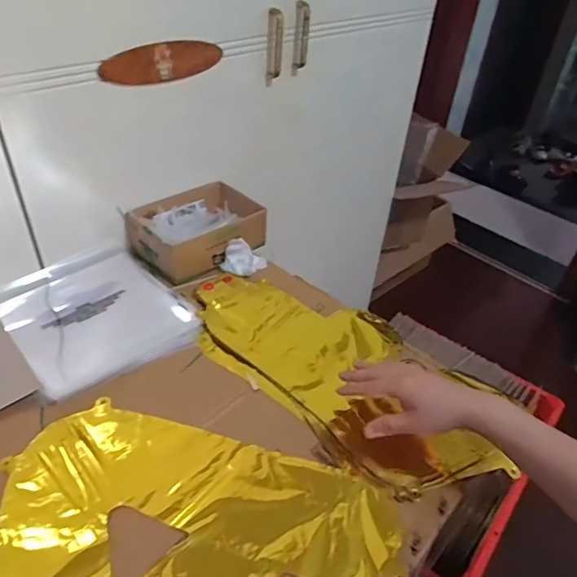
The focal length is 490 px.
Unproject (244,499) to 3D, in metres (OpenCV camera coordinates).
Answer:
(-0.042, 0.204, 0.473)

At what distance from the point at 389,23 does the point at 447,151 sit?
22.56 inches

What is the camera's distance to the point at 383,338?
664mm

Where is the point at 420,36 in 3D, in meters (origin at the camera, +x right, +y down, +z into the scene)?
(0.304, -0.583, 1.130)

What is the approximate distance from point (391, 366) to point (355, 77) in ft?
3.201

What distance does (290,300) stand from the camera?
2.335 ft

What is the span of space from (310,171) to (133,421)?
1.042m

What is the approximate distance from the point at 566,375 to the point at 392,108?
50.11 inches

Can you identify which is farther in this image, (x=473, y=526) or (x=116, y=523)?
(x=473, y=526)

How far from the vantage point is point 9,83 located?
565 mm

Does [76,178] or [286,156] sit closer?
[76,178]

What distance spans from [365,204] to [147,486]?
110.4 centimetres

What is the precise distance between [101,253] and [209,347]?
23.7cm

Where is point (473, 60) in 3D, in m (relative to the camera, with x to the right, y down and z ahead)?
(0.903, -1.114, 2.391)

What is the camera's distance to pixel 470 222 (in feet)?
7.977

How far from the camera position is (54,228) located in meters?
0.678

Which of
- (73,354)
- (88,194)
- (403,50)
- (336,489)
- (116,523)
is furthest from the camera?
(403,50)

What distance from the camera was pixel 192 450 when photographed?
0.508 meters

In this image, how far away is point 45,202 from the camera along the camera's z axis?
654mm

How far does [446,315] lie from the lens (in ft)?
7.047

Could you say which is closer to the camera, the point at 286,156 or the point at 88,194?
the point at 88,194

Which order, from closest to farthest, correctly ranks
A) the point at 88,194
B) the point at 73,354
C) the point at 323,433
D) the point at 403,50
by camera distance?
the point at 323,433 → the point at 73,354 → the point at 88,194 → the point at 403,50

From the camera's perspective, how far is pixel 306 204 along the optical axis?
1479 millimetres
